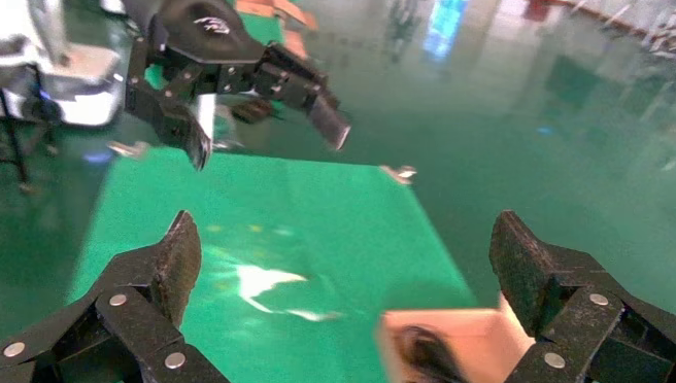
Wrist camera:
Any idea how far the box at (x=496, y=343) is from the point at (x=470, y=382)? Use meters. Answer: approx. 0.081 meters
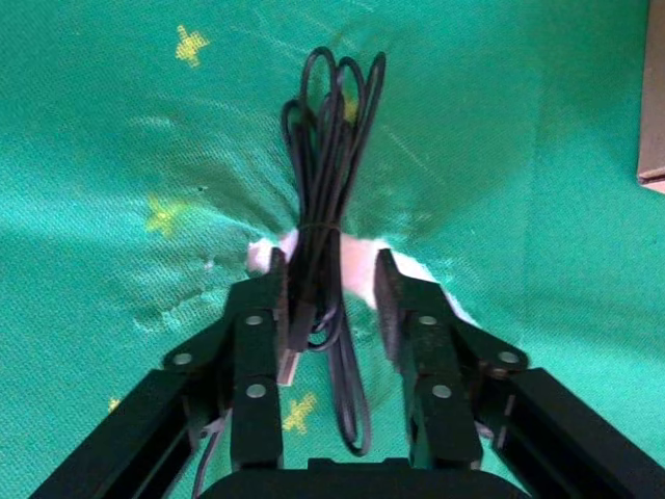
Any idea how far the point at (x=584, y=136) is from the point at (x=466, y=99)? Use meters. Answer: approx. 0.065 meters
